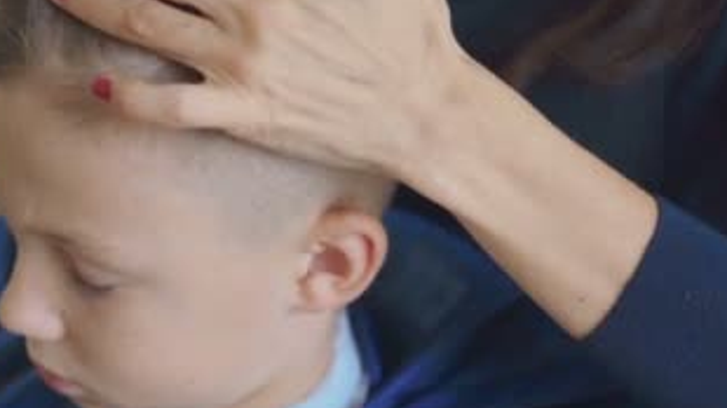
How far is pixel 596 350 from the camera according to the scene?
2.14 feet

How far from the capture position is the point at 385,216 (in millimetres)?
892

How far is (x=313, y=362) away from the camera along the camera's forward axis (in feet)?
2.70

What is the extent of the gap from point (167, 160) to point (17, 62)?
11 centimetres

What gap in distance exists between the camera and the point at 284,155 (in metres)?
0.68

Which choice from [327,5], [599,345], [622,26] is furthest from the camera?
[622,26]

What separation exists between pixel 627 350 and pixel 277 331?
221 millimetres

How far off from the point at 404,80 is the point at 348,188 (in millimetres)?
182

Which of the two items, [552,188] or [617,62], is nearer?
[552,188]

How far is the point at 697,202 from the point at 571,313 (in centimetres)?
27

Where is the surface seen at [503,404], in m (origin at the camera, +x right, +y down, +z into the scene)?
(0.09, 0.13, 0.82)

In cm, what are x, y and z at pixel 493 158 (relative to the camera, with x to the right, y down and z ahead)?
(6, -2, 60)

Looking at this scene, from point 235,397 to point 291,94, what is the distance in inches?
11.3

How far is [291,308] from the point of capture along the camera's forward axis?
765 millimetres

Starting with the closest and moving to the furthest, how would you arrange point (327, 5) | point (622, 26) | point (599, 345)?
point (327, 5) → point (599, 345) → point (622, 26)

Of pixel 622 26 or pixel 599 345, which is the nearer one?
pixel 599 345

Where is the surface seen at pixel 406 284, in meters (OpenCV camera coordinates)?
(0.03, 0.06, 0.89)

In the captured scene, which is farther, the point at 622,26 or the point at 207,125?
the point at 622,26

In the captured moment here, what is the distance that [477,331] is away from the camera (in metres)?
0.86

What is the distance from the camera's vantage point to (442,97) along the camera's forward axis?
581mm

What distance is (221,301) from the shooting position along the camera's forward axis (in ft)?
2.39

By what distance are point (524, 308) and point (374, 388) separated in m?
0.11

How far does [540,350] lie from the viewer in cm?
81
